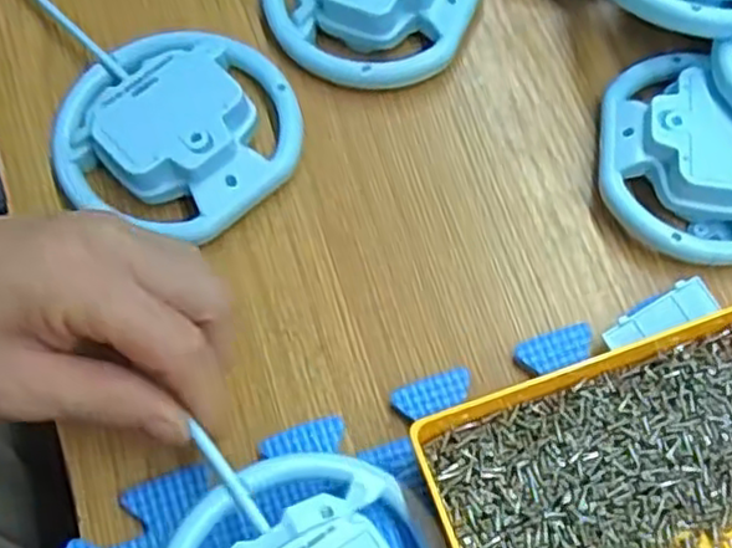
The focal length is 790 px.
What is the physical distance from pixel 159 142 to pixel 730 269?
25.0 centimetres

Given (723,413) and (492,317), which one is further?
(492,317)

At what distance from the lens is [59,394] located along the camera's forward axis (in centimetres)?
27.5

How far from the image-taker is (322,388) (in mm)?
335

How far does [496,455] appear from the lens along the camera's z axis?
0.29m

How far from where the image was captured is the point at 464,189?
1.191 feet

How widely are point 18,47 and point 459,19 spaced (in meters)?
0.21

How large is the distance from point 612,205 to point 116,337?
209 mm

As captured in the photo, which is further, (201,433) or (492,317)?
(492,317)

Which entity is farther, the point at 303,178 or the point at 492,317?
the point at 303,178

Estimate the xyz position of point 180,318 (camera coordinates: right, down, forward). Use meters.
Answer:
(-0.062, 0.016, 0.282)

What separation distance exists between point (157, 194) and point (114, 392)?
10.7 centimetres

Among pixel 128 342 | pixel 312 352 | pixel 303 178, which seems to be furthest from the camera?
pixel 303 178

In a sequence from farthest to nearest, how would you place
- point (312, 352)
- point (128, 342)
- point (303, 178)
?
point (303, 178), point (312, 352), point (128, 342)

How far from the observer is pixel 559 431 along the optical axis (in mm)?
292

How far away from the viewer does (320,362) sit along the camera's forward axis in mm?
338

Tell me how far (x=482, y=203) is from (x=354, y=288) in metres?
0.07

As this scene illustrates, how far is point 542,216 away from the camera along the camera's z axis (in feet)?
1.18

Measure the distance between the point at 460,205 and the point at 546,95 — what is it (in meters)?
0.08

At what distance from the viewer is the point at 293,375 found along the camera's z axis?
33.6cm

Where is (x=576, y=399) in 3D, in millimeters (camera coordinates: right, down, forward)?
(82, 49, 298)

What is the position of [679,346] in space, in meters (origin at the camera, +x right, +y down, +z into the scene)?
(0.125, 0.028, 0.302)

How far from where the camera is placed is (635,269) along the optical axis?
1.138 ft
